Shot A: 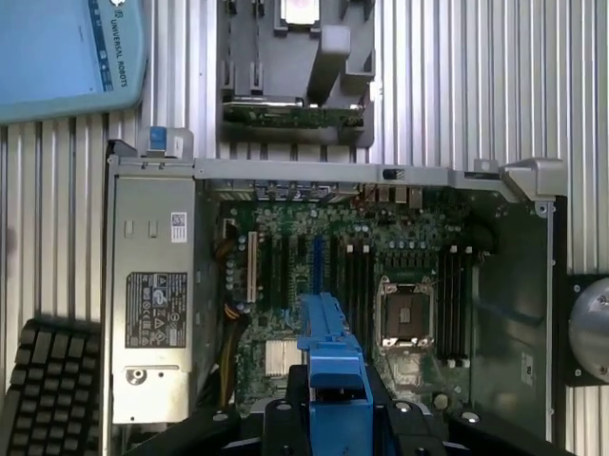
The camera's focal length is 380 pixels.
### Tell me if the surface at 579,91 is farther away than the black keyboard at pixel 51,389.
yes

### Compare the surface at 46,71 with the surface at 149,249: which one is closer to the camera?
surface at 149,249

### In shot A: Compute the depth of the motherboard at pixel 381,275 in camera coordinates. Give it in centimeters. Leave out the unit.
48.1

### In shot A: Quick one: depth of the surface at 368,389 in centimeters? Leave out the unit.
12.4

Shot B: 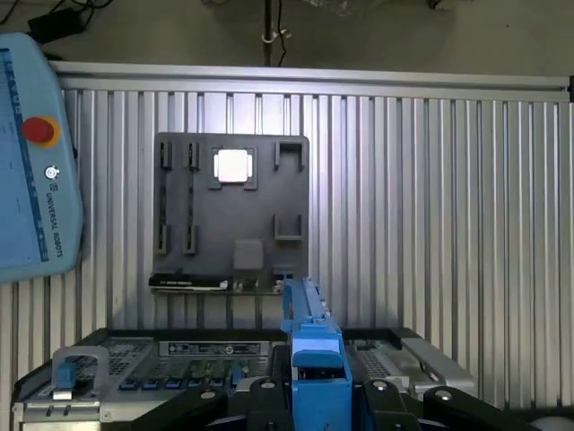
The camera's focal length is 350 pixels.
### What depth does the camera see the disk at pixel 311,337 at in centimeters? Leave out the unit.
13.0

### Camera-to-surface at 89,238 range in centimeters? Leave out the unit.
46.6

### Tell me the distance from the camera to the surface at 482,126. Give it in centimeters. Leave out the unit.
51.3

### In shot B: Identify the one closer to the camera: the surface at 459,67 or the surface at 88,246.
surface at 88,246

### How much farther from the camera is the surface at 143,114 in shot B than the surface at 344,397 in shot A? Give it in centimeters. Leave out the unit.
35.5

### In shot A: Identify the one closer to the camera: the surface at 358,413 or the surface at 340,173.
surface at 358,413

